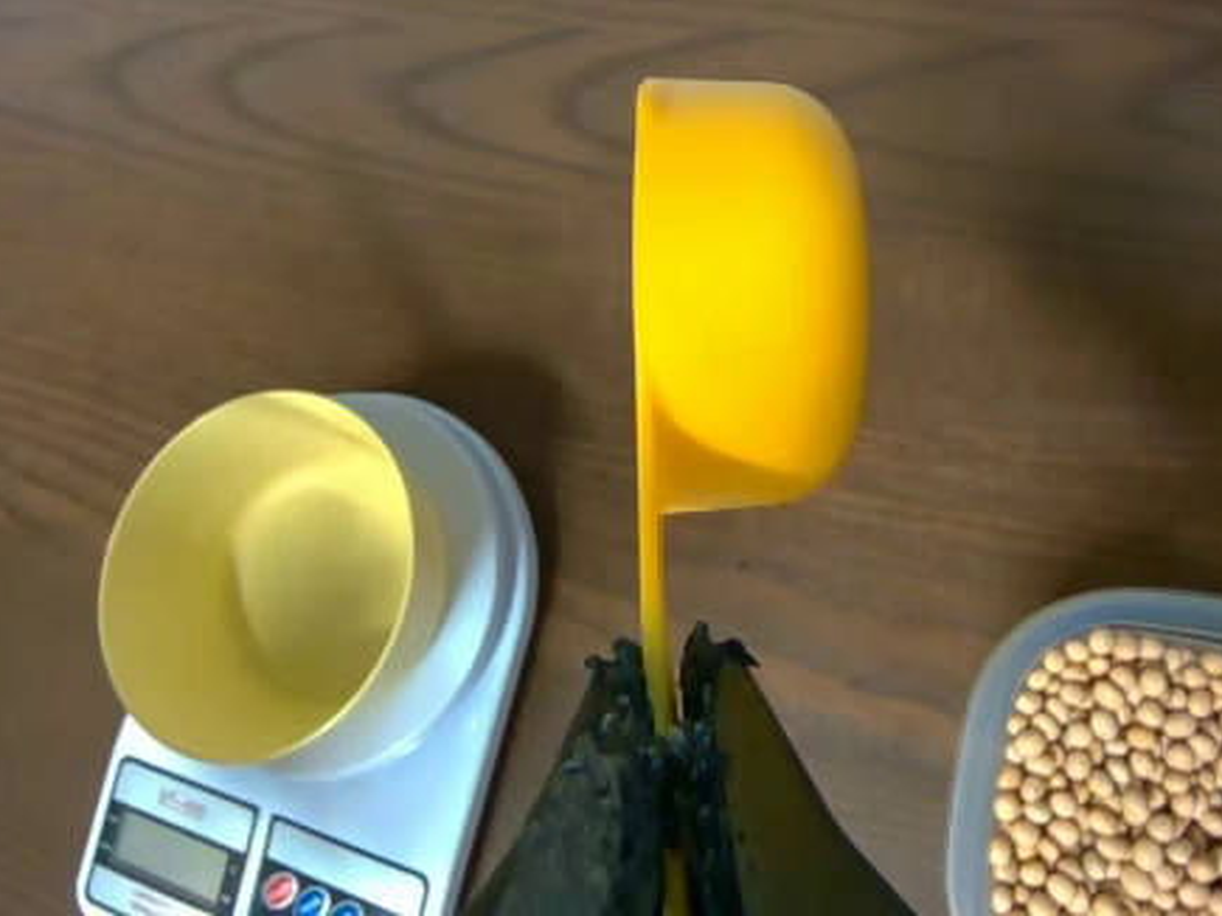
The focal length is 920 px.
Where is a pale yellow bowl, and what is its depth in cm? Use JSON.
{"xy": [268, 594], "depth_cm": 33.8}
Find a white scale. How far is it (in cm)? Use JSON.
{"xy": [217, 841], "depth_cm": 33.4}
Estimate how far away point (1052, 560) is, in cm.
30.8
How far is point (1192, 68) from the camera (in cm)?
34.9
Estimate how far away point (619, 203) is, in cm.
39.5
